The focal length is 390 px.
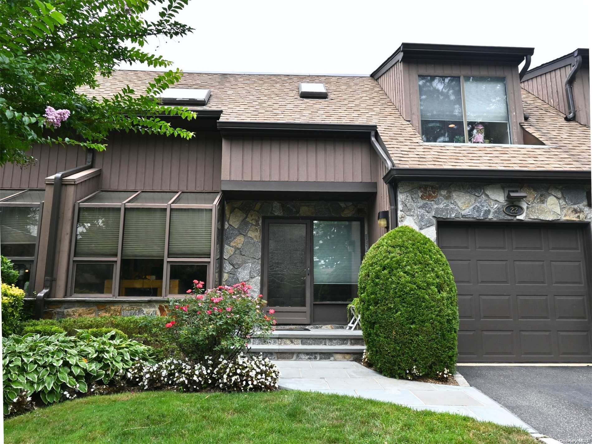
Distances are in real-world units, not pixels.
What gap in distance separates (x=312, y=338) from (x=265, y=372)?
1.77 meters

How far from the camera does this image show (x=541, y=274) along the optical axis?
6.16m

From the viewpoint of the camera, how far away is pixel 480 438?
314 cm

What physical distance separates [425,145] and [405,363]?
384cm

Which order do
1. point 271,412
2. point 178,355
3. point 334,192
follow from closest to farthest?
point 271,412, point 178,355, point 334,192

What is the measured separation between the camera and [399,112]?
8070mm

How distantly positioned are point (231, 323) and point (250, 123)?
12.6 feet

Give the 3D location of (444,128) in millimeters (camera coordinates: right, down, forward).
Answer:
(2868, -1816, 7531)

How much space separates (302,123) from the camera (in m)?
7.00

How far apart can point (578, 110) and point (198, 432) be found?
9079 mm

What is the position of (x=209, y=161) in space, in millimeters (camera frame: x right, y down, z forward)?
(-1734, -1223, 7828)

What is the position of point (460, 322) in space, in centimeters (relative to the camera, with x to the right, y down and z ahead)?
(253, 154, 601)

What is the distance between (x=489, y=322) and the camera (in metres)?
6.00

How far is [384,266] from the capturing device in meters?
5.23

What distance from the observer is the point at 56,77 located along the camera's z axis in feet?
10.8

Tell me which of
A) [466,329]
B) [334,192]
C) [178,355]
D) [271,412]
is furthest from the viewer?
[334,192]

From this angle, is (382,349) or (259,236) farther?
(259,236)

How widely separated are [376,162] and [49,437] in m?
6.01

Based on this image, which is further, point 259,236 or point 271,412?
point 259,236

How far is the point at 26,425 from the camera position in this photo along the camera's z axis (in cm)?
347

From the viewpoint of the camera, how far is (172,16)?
3.70 m

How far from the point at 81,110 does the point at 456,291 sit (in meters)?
5.02

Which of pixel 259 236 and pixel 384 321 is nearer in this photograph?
pixel 384 321
